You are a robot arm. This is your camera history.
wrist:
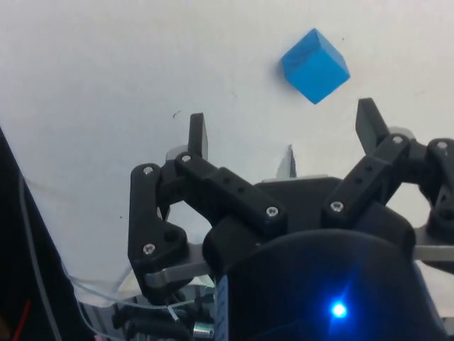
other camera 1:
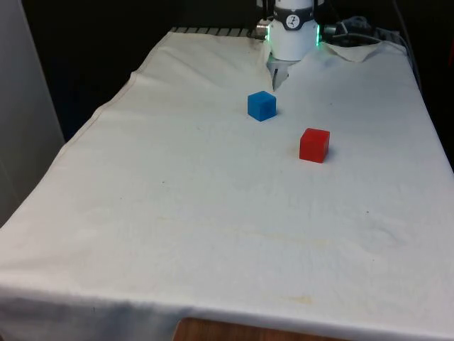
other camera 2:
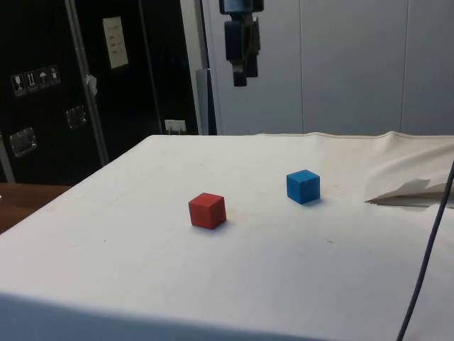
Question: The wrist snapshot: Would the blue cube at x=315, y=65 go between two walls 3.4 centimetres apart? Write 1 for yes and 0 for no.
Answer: 0

